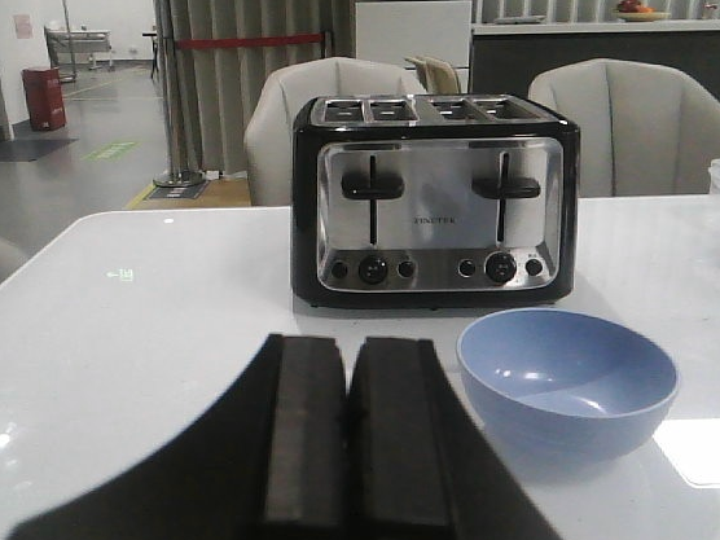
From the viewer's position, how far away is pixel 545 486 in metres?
0.389

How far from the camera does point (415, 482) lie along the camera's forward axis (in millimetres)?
79

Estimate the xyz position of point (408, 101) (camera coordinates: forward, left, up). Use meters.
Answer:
(0.694, -0.054, 0.186)

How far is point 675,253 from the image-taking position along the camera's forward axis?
747mm

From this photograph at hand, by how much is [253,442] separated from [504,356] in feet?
1.328

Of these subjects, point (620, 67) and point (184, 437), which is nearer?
point (184, 437)

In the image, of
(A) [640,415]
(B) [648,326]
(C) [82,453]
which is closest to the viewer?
(A) [640,415]

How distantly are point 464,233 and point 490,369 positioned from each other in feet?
0.507

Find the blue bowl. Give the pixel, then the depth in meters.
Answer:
(569, 376), 0.467 meters

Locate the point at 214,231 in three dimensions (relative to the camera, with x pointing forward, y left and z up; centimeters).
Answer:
(83.3, 19.2, 5.1)

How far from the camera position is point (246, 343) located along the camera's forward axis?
549 millimetres

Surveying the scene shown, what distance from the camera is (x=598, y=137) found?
1.476 m

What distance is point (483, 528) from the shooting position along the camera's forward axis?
0.073m

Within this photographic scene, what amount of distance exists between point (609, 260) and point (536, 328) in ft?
0.991

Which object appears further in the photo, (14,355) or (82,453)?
(14,355)

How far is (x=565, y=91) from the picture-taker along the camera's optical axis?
1442mm

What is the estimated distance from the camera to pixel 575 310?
611 millimetres

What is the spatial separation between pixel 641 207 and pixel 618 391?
1.786 ft
